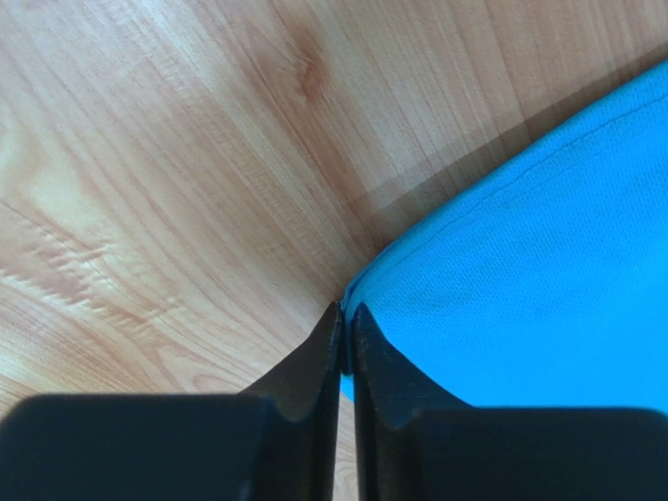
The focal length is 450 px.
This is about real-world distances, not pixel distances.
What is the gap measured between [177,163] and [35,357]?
3.50 inches

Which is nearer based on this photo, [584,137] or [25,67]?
[25,67]

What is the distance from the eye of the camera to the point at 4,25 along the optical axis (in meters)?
0.09

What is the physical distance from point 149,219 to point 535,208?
10.9 centimetres

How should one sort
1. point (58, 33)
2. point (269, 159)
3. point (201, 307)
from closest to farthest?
point (58, 33), point (269, 159), point (201, 307)

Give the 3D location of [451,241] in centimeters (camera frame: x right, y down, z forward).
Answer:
(3.6, -0.3, 13.5)

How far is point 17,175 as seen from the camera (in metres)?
0.11

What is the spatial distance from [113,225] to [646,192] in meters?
0.15

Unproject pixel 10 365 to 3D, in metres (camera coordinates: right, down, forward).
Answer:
(-0.107, 0.038, 0.151)

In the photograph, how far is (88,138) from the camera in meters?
0.11

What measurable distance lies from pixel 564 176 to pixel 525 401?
0.10 metres

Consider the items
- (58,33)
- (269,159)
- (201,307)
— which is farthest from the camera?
(201,307)

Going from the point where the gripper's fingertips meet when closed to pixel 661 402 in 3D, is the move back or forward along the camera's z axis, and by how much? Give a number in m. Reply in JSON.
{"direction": "forward", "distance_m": 0.046}

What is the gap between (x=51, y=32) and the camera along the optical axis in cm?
9.5

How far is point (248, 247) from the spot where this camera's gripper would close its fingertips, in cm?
4.0

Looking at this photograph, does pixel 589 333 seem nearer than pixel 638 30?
No

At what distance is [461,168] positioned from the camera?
124 mm

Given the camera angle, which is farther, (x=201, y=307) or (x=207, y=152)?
(x=201, y=307)

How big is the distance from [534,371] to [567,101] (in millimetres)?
106

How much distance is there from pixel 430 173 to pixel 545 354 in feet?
0.30

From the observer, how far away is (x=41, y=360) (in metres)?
0.15

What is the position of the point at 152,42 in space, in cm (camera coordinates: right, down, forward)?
(-3.9, -4.5, 9.8)

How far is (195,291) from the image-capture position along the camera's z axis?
14.1cm

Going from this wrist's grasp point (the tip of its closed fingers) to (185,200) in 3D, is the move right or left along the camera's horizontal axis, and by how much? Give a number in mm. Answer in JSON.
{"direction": "left", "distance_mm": 44}

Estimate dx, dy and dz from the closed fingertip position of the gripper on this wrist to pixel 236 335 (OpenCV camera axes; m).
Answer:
(-0.037, 0.008, 0.005)

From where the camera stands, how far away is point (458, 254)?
138 mm

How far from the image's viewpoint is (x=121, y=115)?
0.11 metres
